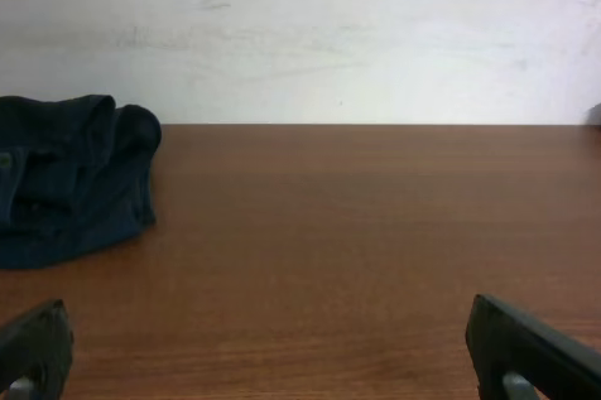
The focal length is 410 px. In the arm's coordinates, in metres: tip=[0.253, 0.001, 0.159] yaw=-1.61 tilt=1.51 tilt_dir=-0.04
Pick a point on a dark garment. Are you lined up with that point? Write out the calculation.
Dark garment: at (17, 192)
Where the gripper would land if it went straight down: below the picture
Offset right in the picture ≈ -0.219 m
Offset up in the picture ≈ 0.232 m
Picture right, in the arm's axes = (cos(yaw), sin(yaw)) = (cos(-1.61), sin(-1.61)) = (-0.039, -0.999)
Picture up, in the arm's axes = (-sin(yaw), cos(yaw)) = (0.999, -0.039)
Move = offset right × picture right + offset up × picture up = -0.219 × (-0.039, -0.999) + 0.232 × (0.999, -0.039) = (0.240, 0.210) m
Goal = tip + move = (0.253, 0.001) + (0.240, 0.210) = (0.493, 0.211) m
Distance to move = √(0.240² + 0.210²) = 0.319 m
Lined up (within 0.02 m)? 0.319 ≥ 0.02, so no
